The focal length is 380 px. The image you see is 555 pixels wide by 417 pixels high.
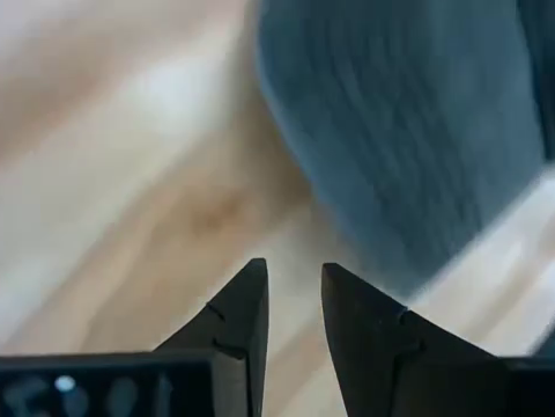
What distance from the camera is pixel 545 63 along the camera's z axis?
0.524 ft

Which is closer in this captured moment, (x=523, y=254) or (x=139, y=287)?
(x=139, y=287)

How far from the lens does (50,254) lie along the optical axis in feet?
0.36

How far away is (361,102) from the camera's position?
129 millimetres

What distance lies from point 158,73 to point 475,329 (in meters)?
0.26

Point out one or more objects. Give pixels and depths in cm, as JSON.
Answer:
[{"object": "cap", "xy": [414, 116], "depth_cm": 13.6}]

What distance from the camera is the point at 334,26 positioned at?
0.392 ft

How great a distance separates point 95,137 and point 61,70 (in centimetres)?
2.0

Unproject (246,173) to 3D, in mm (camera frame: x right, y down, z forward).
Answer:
(-11, -13, 138)

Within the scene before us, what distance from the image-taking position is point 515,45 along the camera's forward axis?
0.15 meters

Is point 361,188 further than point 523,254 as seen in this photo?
No

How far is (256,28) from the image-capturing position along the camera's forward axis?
12.5 centimetres

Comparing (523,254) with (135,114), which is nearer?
(135,114)

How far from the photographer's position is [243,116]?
13.1 centimetres

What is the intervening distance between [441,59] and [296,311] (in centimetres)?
11.8

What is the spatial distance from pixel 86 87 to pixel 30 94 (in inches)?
0.56

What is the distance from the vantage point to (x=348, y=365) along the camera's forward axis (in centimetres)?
8.3

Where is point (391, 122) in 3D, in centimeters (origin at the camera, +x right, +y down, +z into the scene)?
(4.0, -3.0, 13.4)
